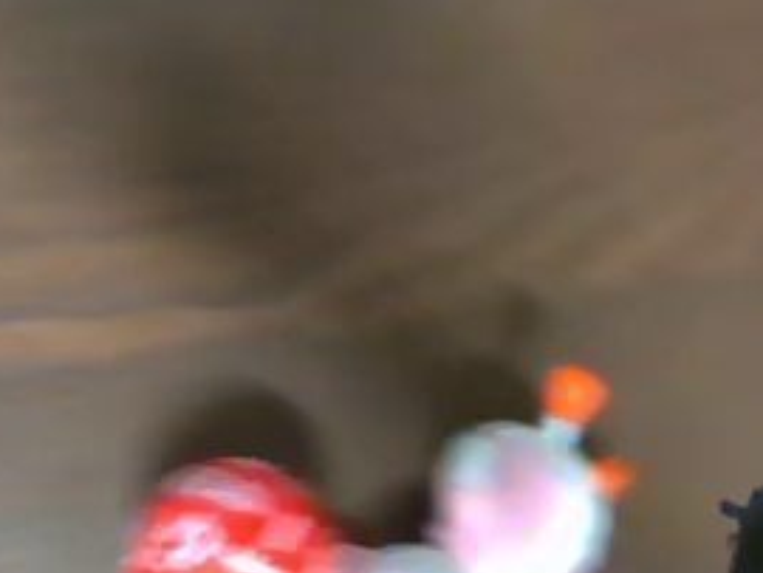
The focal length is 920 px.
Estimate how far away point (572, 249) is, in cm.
37.3
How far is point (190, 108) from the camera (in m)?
0.357
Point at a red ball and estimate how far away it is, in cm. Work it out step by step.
Pixel: (230, 568)
Edge pixels: (120, 568), (334, 568)
Size in the image = 334 - 120 = 214 px
True size ≈ 6.4 cm
Depth = focal length × true size / size in the image = 920 × 6.4 / 214 = 27.5 cm
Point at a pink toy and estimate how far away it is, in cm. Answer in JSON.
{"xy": [481, 560], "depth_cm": 28.7}
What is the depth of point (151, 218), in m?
0.343
